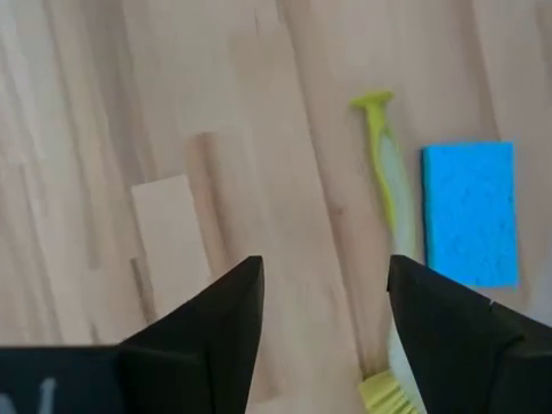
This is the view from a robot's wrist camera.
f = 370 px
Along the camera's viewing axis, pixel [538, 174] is 26.9 cm out.
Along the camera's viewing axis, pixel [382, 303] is 27.1 cm out.
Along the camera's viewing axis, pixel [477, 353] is 6.1 cm out.
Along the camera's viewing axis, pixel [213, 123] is 26.9 cm out.
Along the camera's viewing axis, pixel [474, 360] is 6.2 cm out.
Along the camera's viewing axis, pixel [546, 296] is 26.8 cm out.
